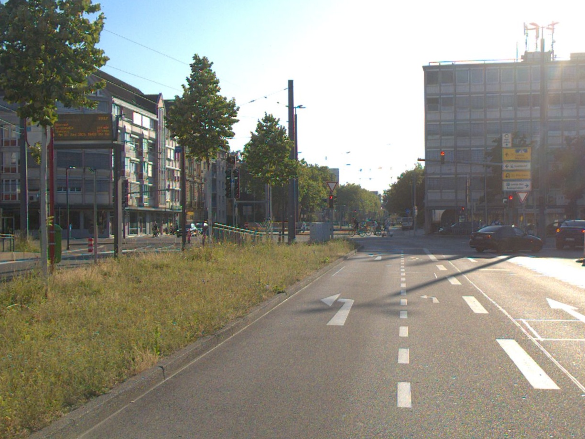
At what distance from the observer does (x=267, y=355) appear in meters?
8.80

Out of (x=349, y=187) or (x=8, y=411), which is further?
(x=349, y=187)

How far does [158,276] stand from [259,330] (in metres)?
6.21

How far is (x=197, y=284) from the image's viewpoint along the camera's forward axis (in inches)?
616

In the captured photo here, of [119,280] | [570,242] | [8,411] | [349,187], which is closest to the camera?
[8,411]

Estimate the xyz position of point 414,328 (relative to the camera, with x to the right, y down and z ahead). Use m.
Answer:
(1.76, 1.51, 11.05)

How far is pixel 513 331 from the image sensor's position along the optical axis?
10.7 m

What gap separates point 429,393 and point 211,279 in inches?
415

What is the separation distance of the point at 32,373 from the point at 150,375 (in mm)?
998

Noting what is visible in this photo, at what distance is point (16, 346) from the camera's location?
27.3 ft

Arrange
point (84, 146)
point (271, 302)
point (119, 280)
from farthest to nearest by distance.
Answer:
point (84, 146)
point (119, 280)
point (271, 302)

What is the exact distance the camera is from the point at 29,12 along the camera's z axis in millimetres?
11192

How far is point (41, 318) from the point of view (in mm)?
10094

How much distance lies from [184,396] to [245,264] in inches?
573

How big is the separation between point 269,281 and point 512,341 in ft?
22.1

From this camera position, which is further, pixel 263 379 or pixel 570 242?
pixel 570 242

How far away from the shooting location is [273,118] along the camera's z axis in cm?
3157

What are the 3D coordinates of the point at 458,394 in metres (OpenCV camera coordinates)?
(1.50, 1.50, 6.87)

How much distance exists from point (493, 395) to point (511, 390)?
0.40 meters

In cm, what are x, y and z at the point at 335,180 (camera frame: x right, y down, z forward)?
(285, -246, 5083)

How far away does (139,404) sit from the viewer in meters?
6.54

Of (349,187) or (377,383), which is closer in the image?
(377,383)

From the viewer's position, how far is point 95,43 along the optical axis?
12.1 m
